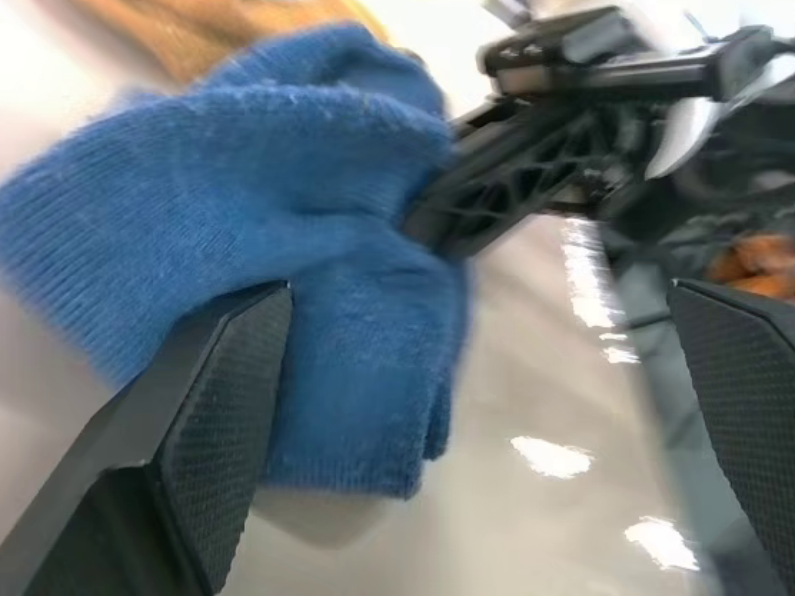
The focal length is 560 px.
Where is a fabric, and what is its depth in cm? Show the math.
Position in the image: (282, 170)
Opposite edges: (103, 118), (459, 349)
Apparent size = √((459 − 103)² + (349 − 118)²) = 424 px
True size ≈ 7.6 cm
Distance = focal length × true size ÷ apparent size = 560 × 7.6 ÷ 424 = 10.0 cm
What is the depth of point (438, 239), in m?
0.13
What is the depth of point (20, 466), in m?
0.07
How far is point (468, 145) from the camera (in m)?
0.14
